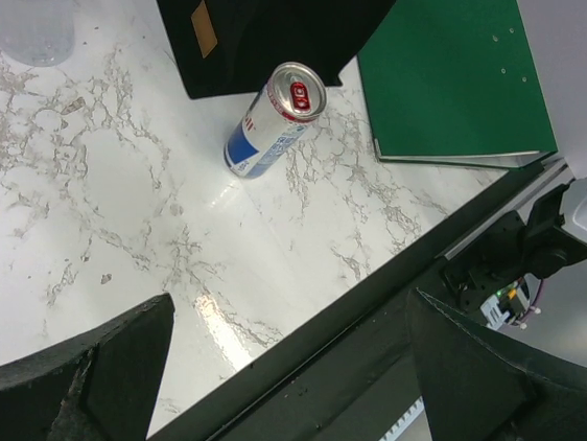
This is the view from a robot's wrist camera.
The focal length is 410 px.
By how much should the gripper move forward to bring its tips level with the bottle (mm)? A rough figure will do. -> Roughly 279 mm.
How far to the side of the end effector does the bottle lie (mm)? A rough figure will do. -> Left 214 mm.
